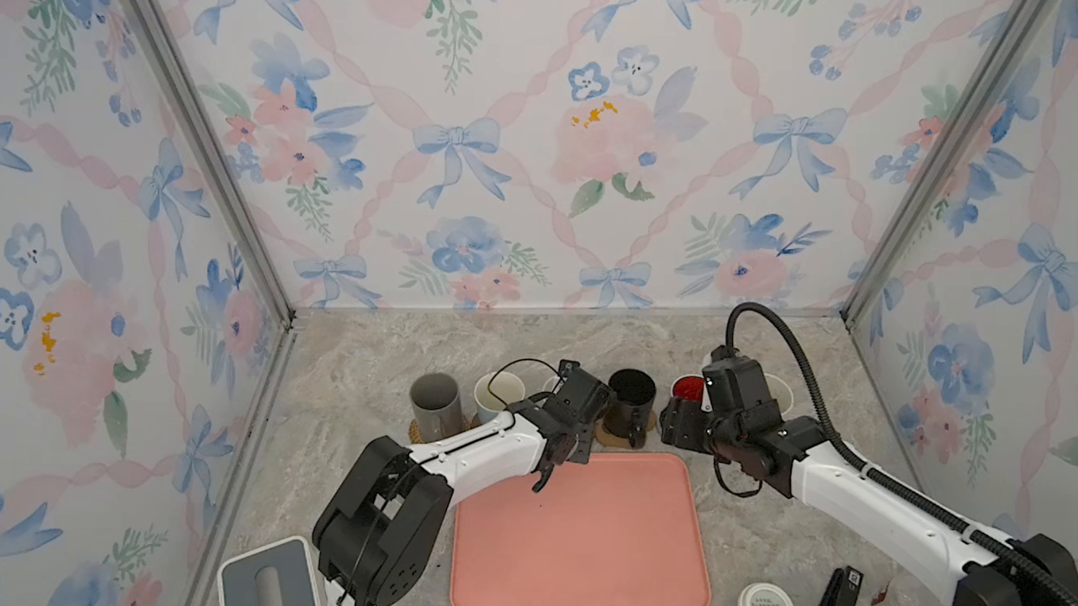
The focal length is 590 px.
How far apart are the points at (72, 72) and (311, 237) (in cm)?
45.4
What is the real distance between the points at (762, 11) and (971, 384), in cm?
65.1
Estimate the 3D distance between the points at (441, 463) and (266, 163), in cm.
72.6
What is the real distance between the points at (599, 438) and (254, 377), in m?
0.686
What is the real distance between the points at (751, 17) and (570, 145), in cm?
31.2
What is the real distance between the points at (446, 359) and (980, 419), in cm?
89.4
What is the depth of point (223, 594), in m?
0.810
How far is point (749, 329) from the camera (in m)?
1.206
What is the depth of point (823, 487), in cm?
57.4
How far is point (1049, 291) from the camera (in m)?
0.793
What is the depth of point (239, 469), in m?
1.042
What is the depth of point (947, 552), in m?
0.465
